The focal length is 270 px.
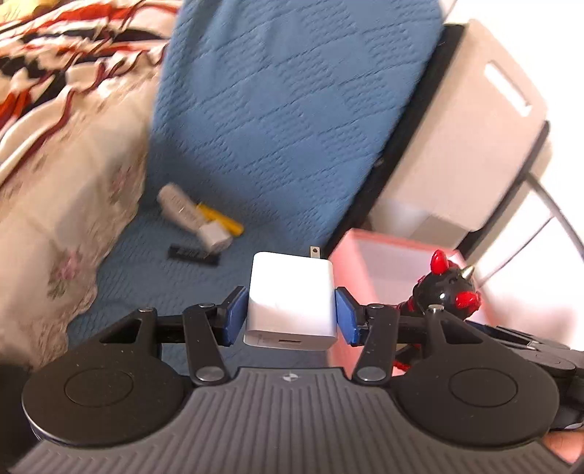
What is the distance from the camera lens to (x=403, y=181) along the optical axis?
0.413 meters

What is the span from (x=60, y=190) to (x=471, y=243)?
0.752m

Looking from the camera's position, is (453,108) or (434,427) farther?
(453,108)

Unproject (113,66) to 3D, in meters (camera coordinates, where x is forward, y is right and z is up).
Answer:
(0.411, -0.385, 0.350)

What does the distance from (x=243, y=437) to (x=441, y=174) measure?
1.545ft

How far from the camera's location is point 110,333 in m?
0.070

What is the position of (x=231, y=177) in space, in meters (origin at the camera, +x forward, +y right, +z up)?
(0.444, -0.101, 0.086)

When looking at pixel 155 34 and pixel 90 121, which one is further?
pixel 155 34

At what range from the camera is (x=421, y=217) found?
19.83 inches

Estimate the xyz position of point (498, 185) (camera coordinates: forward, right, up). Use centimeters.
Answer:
(42.8, 42.1, 8.7)

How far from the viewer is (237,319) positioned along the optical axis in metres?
0.112

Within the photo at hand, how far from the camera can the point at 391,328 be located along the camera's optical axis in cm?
8.2

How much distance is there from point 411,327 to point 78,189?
37.0 cm

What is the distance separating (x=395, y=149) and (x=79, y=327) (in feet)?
1.688

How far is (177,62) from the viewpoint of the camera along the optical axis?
335mm

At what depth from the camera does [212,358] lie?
6.6 cm

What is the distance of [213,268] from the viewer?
1.396 feet

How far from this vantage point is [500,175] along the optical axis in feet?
1.354

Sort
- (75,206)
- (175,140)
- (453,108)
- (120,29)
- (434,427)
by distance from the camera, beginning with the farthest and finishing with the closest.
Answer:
(120,29) > (175,140) > (453,108) > (75,206) > (434,427)

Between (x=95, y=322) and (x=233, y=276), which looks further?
(x=233, y=276)

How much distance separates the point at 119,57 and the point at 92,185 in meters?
0.388

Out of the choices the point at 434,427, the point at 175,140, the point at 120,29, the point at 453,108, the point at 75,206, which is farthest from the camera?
the point at 120,29

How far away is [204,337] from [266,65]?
370mm
